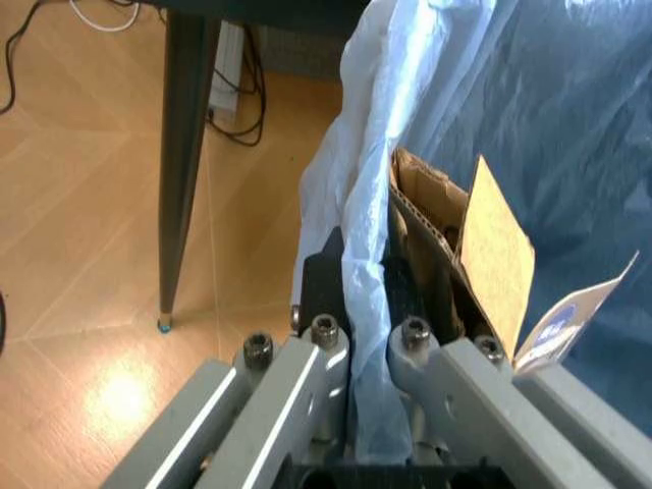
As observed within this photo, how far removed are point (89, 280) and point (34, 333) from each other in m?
0.124

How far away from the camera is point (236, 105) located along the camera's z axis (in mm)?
986

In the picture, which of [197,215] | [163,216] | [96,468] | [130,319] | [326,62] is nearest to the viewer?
[163,216]

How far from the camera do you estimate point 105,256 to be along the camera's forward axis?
781 mm

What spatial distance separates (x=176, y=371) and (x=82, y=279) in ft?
0.875

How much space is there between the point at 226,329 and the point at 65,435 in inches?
13.78

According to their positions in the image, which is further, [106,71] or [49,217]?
[106,71]

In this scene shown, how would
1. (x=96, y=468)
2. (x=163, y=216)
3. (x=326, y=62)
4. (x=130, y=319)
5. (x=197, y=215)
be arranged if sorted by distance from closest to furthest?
(x=163, y=216), (x=96, y=468), (x=130, y=319), (x=197, y=215), (x=326, y=62)

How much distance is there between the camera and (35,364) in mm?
677

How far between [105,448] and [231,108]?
712 millimetres

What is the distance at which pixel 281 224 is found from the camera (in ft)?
3.181

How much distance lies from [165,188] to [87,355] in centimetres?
47.7

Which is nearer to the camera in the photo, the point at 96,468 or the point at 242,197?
the point at 96,468

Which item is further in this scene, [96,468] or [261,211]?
[261,211]

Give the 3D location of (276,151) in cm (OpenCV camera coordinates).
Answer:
(-14.5, -22.2, 103.1)

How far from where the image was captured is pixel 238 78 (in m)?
1.004

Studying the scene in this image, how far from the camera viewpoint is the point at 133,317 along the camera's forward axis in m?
0.768

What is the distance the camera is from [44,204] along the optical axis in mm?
764

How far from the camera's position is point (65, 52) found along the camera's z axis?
2.885 feet

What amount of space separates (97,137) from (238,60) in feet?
1.399

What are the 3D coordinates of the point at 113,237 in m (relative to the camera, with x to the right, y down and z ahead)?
(-0.510, -0.015, 0.799)

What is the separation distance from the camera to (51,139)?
80.8 centimetres

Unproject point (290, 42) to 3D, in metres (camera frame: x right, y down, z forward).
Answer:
(-0.104, -0.492, 1.060)
